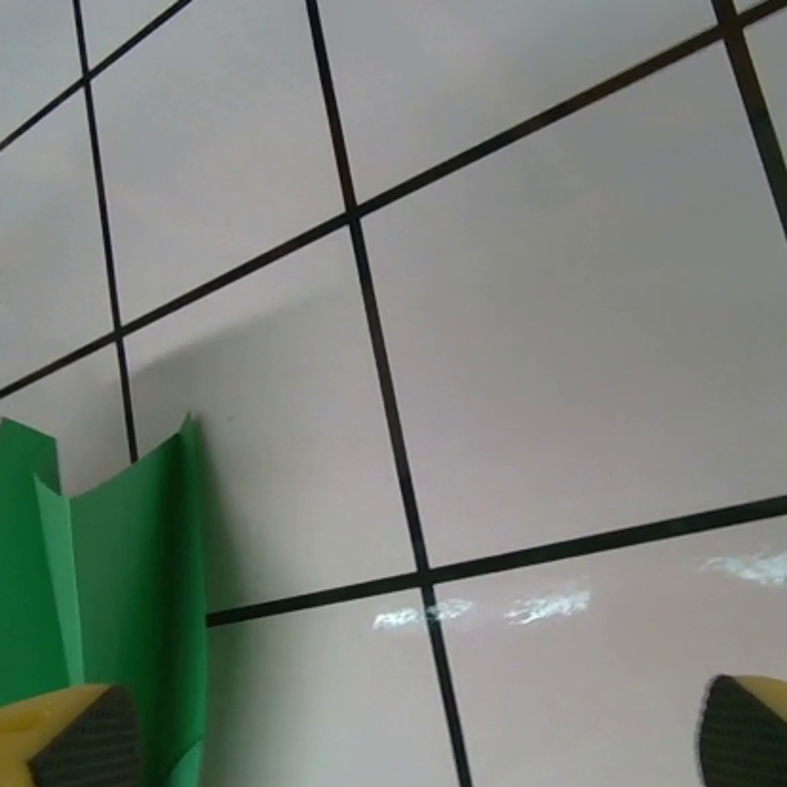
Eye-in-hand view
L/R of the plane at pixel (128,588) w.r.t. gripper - left
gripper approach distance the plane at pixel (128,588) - 9.0 centimeters
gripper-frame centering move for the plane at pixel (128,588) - left 7.4 centimeters / down 4.9 centimeters
